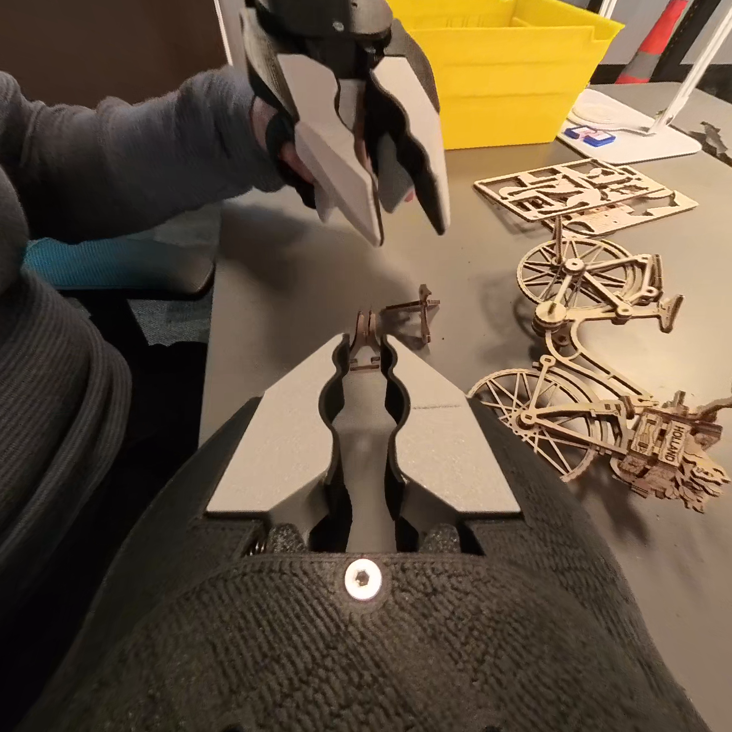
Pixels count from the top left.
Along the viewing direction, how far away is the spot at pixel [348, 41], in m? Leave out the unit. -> 0.159
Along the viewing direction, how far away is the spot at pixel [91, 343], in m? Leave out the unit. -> 0.238
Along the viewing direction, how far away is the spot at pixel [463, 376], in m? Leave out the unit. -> 0.195
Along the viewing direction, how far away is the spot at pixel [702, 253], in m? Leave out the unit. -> 0.270
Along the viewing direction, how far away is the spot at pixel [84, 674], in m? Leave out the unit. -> 0.044
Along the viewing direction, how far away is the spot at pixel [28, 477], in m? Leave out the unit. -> 0.169
